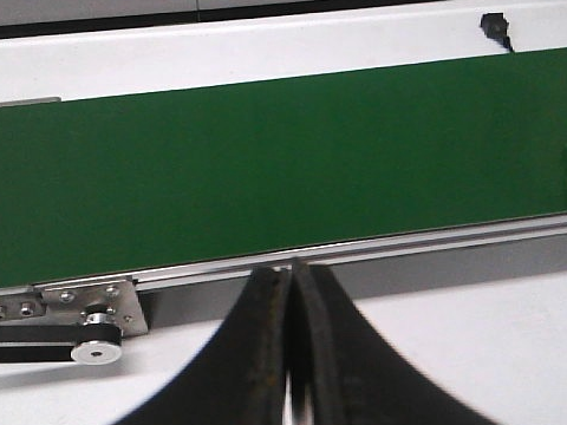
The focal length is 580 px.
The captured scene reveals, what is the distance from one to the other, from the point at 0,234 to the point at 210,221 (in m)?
0.12

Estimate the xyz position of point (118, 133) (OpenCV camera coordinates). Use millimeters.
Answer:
(-112, -53, 392)

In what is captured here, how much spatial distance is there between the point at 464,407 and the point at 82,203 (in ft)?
1.06

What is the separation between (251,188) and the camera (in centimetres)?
36.3

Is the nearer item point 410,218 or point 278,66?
point 410,218

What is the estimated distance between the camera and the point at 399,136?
38.7 cm

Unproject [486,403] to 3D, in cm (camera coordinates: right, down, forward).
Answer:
(12.0, 11.2, 35.4)

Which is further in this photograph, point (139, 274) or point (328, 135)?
point (328, 135)

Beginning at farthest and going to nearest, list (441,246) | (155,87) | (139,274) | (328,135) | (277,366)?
(155,87) → (328,135) → (441,246) → (139,274) → (277,366)

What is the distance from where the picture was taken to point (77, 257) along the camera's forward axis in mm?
335

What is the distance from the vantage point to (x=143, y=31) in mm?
572

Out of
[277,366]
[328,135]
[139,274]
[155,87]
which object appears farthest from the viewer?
[155,87]

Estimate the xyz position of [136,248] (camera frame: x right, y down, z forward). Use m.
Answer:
(-0.085, 0.021, 0.338)

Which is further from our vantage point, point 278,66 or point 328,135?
point 278,66

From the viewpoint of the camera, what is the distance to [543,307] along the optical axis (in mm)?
390

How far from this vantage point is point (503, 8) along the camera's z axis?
0.59m

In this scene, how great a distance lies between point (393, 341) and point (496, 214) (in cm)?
10.4

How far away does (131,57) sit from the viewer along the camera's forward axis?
0.55m

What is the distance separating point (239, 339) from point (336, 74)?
0.36 meters

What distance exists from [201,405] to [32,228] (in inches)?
12.20

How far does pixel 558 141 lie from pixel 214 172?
0.23 metres

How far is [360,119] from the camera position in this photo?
39.8cm

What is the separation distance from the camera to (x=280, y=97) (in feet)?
1.35
